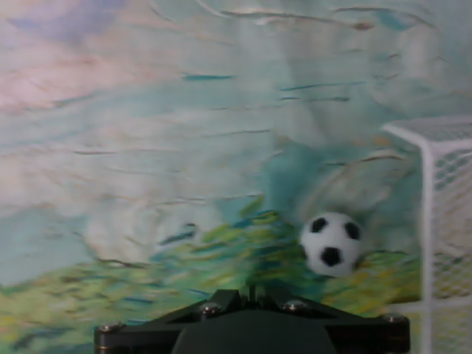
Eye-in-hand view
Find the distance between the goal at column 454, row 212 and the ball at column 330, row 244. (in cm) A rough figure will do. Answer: 8 cm.
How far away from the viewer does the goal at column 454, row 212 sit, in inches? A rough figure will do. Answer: 10 in.
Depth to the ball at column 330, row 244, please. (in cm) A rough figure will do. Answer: 22 cm.
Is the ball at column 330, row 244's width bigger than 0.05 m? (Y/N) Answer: N.
